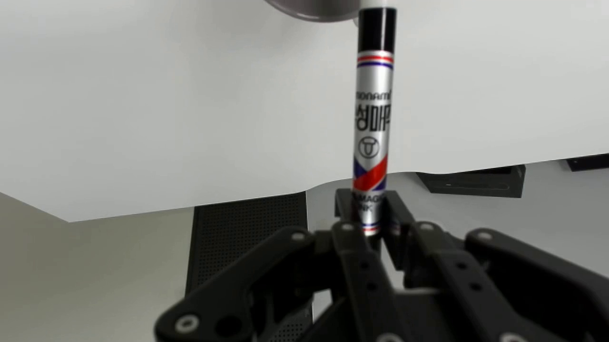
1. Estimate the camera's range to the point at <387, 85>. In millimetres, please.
I'd say 145mm.
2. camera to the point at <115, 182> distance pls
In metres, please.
Close to 0.575m.
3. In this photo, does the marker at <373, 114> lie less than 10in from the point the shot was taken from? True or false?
true
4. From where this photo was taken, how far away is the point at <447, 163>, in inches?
The point at <447, 163> sits about 22.6in away.
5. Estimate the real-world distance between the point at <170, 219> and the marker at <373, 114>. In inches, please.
I get 38.5in.
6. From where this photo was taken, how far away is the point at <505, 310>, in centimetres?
Depth: 7.8cm.
